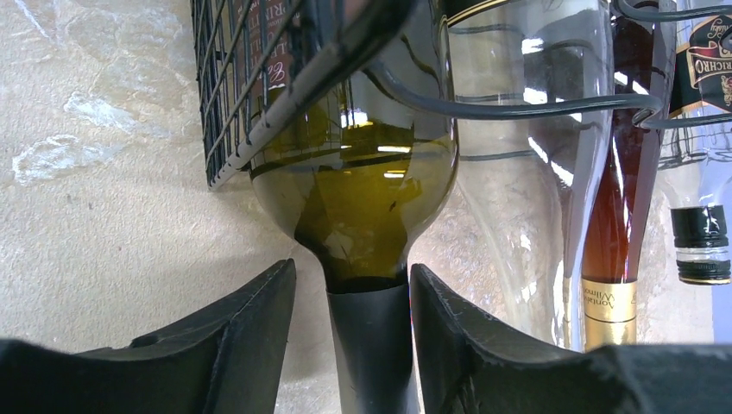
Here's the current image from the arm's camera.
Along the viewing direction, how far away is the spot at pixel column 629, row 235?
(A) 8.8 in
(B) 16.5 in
(A) 8.8 in
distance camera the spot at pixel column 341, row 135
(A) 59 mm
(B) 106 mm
(B) 106 mm
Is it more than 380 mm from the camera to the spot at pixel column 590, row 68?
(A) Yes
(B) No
(B) No
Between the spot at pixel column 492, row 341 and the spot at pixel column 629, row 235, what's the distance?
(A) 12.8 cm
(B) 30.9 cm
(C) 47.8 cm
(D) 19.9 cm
(D) 19.9 cm
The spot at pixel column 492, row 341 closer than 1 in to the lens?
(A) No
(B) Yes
(A) No
